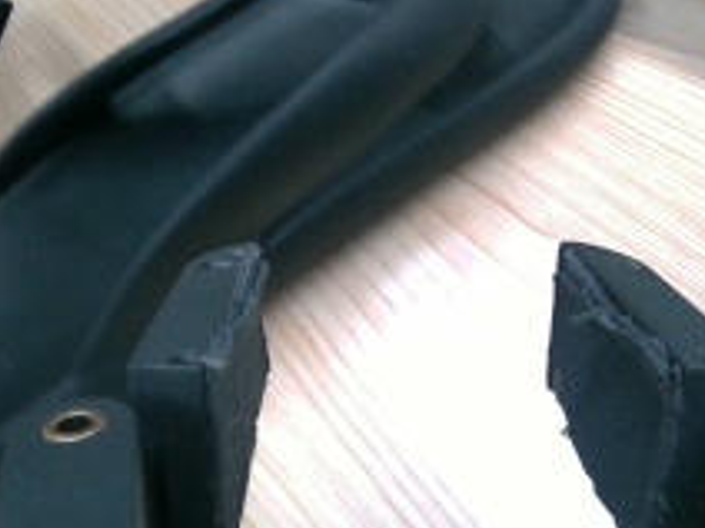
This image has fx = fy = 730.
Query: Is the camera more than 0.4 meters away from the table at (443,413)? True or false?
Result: false
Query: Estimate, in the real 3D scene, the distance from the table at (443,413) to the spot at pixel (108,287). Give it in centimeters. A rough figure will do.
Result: Around 9 centimeters, point to point.
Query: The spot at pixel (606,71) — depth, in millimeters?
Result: Roughly 238 millimeters from the viewpoint.
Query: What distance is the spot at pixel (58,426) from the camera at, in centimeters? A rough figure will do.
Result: Close to 7 centimeters.
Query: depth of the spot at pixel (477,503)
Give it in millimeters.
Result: The depth is 170 millimeters.
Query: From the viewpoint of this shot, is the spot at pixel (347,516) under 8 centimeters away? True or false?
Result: false
